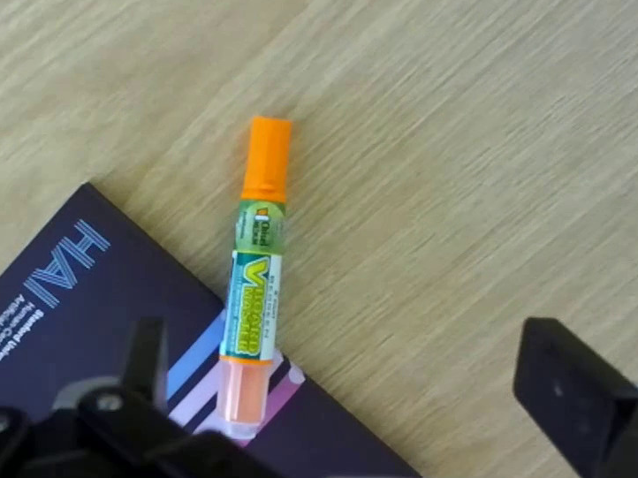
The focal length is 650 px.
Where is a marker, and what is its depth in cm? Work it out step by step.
Position in the image: (258, 238)
Edges: (231, 276), (279, 280)
Size in pixels = sqrt((279 - 231)^2 + (280 - 276)^2) = 48 px
Real size ≈ 2.0 cm
Distance from the camera = focal length * real size / size in pixels = 650 * 2.0 / 48 = 27.1 cm
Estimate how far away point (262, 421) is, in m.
0.266
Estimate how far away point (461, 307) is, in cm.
30.1
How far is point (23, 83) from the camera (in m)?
0.265
